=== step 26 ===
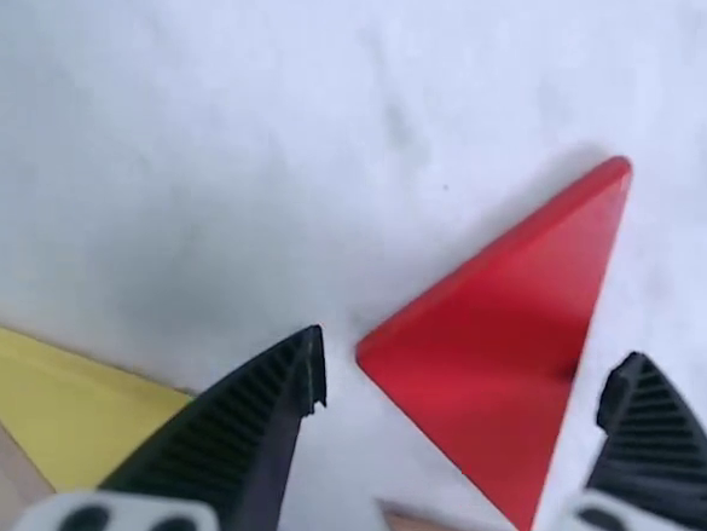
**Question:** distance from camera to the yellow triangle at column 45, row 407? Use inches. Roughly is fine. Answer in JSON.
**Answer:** {"value_in": 5}

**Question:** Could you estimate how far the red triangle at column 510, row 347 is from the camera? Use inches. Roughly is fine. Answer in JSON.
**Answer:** {"value_in": 5}

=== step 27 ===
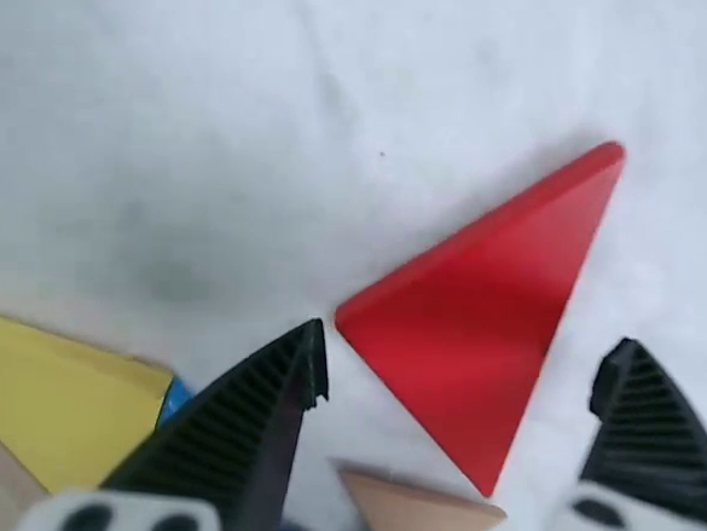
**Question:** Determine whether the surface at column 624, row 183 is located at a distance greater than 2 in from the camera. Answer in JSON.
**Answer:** {"value": true}

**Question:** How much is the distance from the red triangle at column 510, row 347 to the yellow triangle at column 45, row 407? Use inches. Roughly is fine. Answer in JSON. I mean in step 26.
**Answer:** {"value_in": 4}

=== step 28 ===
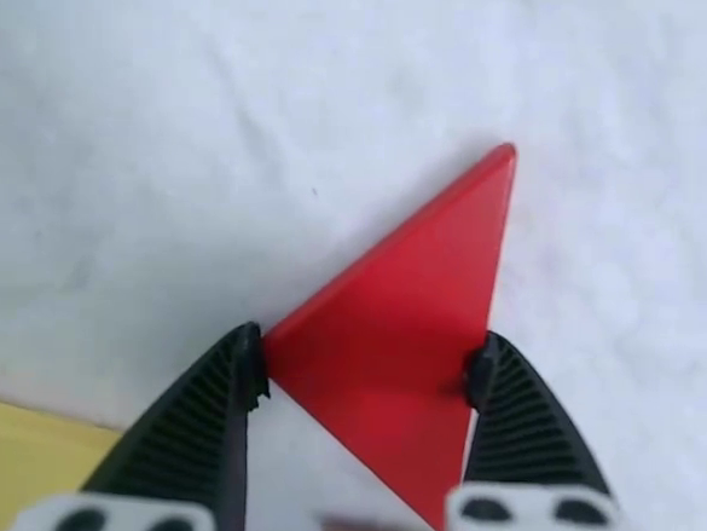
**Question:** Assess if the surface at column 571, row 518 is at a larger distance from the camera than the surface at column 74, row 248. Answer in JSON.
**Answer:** {"value": false}

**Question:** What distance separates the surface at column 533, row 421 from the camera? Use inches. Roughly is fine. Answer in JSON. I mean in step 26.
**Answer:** {"value_in": 5}

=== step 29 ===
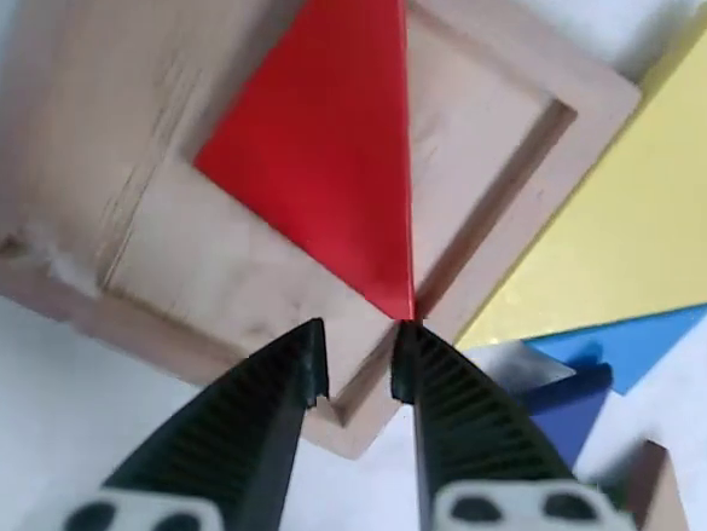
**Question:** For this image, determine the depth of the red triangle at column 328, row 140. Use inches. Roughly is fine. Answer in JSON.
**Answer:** {"value_in": 5}

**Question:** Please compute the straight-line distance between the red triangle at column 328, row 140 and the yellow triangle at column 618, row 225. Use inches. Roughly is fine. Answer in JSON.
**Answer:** {"value_in": 3}

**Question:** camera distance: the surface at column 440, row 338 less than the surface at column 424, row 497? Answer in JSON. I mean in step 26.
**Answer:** {"value": true}

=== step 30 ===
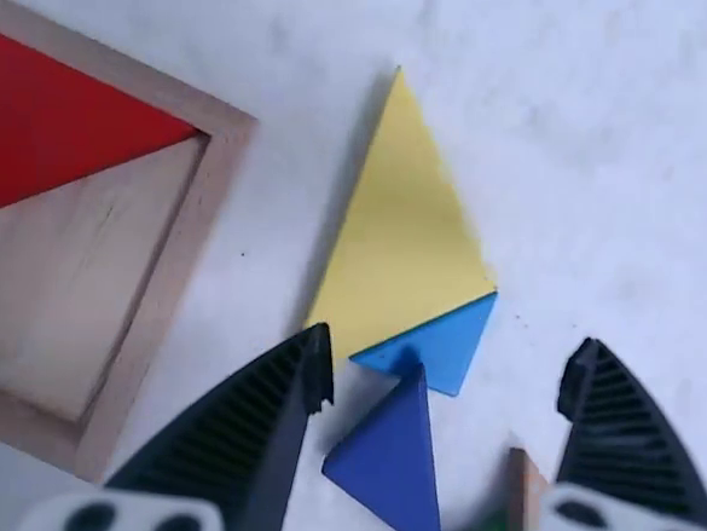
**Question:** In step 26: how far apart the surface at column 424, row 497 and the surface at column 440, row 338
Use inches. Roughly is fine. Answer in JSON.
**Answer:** {"value_in": 2}

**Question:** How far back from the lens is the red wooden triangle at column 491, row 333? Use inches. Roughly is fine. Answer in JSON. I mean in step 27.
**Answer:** {"value_in": 5}

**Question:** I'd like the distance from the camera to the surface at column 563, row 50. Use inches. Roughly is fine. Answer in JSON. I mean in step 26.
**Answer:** {"value_in": 4}

